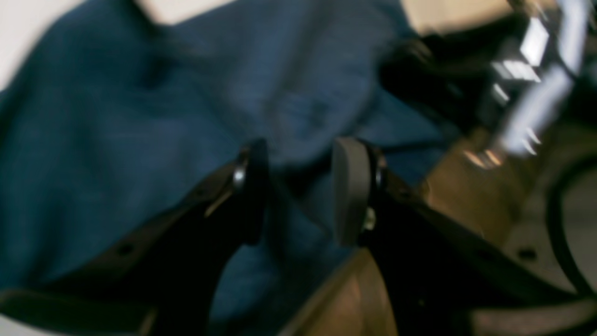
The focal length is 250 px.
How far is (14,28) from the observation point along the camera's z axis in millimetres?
157
